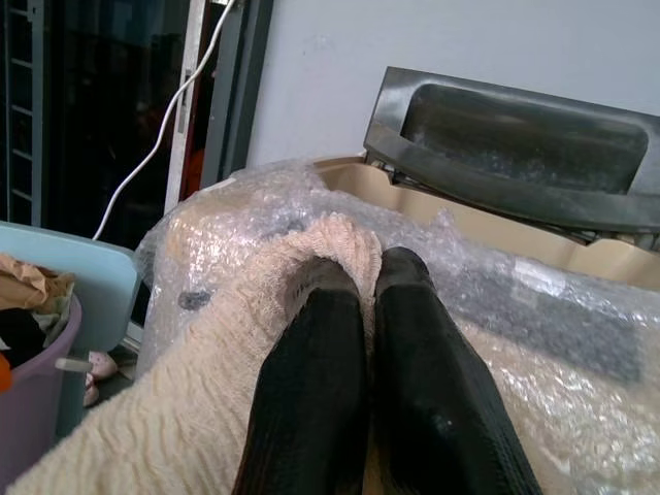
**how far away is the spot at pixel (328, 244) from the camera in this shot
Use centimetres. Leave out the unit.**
9.1

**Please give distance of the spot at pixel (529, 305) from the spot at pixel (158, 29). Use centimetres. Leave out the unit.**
119.0

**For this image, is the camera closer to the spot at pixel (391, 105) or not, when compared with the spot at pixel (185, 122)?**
Yes.

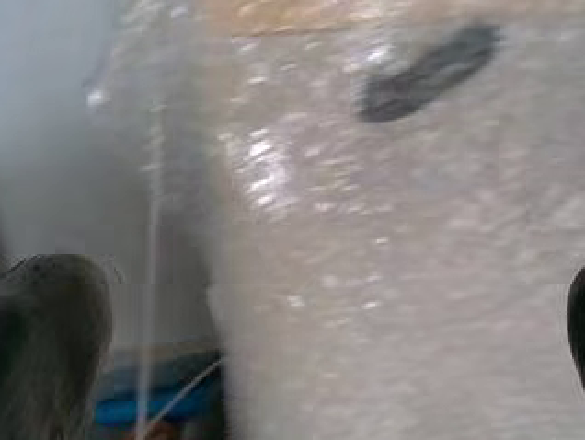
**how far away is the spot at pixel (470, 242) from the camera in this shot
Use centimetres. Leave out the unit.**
30.4

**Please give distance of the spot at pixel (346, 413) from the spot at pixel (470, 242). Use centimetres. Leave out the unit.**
10.6

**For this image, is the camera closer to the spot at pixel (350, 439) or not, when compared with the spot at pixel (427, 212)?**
No.

